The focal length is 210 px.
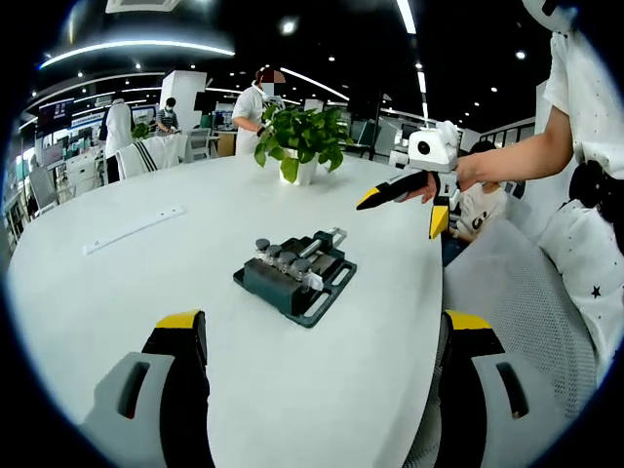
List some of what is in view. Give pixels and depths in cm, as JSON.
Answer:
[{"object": "vise", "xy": [294, 274], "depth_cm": 23.6}, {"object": "potted plant", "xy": [297, 136], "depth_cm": 63.8}]

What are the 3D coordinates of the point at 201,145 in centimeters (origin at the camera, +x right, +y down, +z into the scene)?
(-183.1, -127.7, 271.4)

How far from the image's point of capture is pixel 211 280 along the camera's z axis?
0.860 feet

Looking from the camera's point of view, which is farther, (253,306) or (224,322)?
(253,306)

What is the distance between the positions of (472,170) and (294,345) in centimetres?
37.5

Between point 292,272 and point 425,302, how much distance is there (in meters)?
0.21

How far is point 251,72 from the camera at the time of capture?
431.7 cm

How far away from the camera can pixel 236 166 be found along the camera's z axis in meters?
0.94

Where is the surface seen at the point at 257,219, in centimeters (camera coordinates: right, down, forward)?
(-13.3, -1.4, 45.2)

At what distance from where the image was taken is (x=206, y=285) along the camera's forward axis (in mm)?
252

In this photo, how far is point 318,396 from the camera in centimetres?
14.4

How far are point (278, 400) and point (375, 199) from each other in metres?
0.29

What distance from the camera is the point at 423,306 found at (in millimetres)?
266

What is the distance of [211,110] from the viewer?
3.19m

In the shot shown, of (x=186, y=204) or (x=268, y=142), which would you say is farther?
(x=268, y=142)

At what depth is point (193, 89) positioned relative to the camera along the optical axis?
3.67m

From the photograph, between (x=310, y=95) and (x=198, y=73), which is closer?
(x=198, y=73)

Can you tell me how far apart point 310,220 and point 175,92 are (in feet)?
17.89
